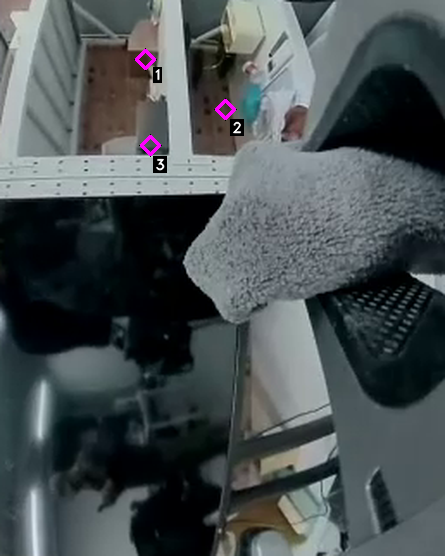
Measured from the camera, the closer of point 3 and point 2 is point 3.
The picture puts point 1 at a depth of 0.79 m.
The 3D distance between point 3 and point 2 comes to 1.02 m.
